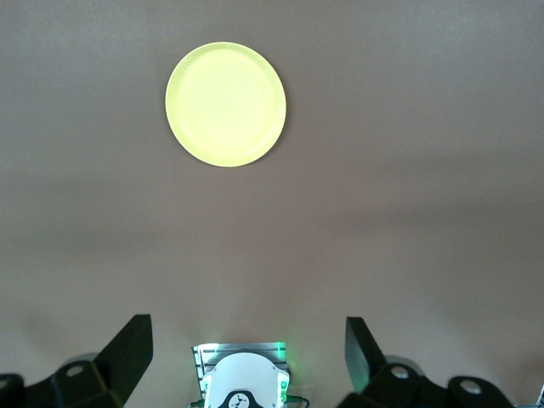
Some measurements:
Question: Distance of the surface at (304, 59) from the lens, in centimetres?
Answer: 49.6 centimetres, roughly.

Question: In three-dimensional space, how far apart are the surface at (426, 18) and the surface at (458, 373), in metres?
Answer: Close to 0.709 metres.

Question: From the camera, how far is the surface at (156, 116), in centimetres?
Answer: I'd estimate 52.6 centimetres.

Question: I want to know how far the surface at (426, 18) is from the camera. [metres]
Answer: The camera is 0.477 metres from the surface at (426, 18).

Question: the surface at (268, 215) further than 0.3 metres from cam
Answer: Yes

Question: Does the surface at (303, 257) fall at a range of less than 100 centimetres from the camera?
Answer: Yes

